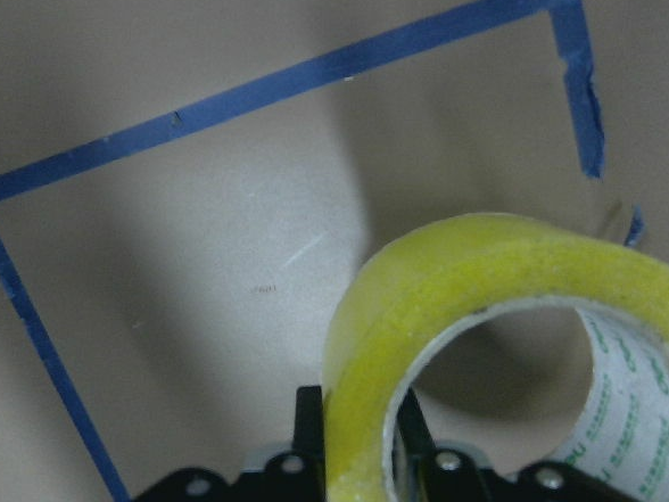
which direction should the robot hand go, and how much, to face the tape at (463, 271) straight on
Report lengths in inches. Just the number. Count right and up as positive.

+1.0, +2.0

